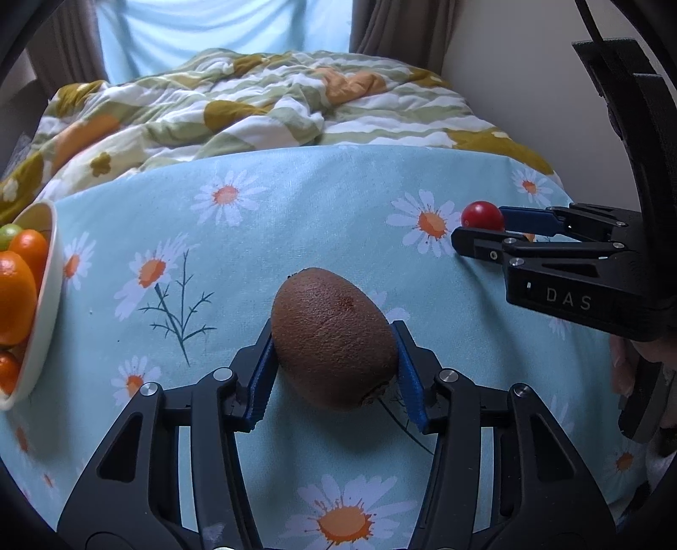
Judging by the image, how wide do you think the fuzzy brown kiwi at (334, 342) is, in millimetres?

Looks like 47 millimetres.

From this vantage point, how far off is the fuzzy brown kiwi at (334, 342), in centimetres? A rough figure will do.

9 centimetres or so.

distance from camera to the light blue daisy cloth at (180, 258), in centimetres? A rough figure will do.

About 14 centimetres.

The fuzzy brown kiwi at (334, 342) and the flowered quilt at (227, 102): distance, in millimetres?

Roughly 615 millimetres in a straight line.

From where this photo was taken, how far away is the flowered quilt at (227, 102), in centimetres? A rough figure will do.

The depth is 49 centimetres.

